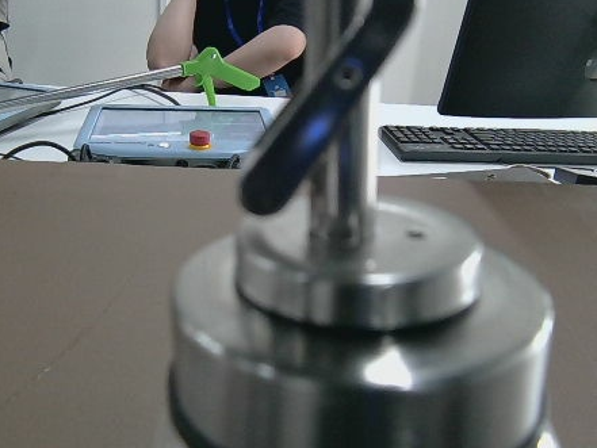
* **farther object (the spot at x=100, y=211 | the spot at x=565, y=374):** The spot at x=100, y=211.
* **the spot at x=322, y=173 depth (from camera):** 168 mm.
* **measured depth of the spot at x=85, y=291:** 400 mm.
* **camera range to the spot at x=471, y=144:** 1037 mm.
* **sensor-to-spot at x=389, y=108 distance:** 1273 mm.
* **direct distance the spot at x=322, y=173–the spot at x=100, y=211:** 376 mm.
